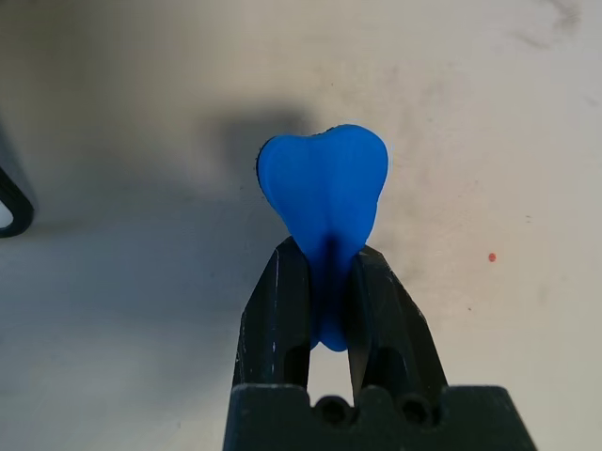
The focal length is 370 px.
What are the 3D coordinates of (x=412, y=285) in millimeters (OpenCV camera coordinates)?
(44, 23, 139)

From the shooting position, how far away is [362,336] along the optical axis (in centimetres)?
8.6

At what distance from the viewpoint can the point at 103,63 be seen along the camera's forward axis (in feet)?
0.385

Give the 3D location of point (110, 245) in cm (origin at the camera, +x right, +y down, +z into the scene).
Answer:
(-6.4, 0.7, 12.7)

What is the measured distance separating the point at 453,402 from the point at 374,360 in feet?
0.062

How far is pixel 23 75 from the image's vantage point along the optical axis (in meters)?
0.117

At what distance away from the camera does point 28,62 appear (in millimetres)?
116

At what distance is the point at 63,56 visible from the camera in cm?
11.7

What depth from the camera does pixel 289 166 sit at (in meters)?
0.091

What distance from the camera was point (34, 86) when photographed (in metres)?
0.117

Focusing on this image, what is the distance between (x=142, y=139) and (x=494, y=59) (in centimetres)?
12.1

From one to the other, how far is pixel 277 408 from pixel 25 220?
114 mm

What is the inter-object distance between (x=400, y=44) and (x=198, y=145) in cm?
7.6

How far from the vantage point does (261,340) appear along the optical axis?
0.258 feet

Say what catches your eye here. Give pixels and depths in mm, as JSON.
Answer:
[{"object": "eraser", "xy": [325, 201], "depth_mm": 94}]
